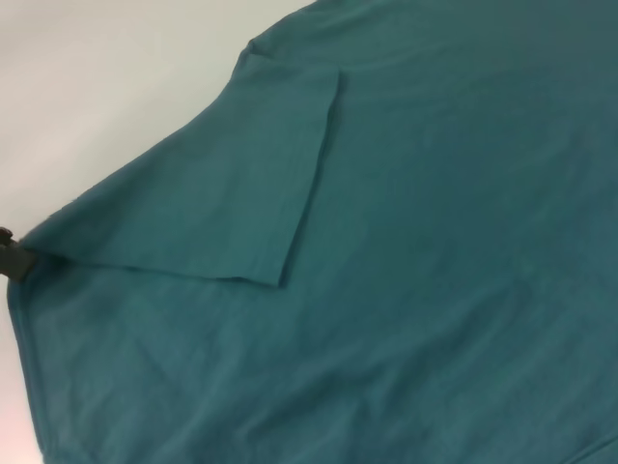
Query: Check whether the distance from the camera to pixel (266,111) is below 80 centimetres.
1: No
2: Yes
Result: 2: Yes
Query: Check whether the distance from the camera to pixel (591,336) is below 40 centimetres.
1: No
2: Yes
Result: 2: Yes
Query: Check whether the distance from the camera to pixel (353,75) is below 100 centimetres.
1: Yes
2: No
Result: 1: Yes
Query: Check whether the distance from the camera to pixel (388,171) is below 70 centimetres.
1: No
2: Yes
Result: 2: Yes
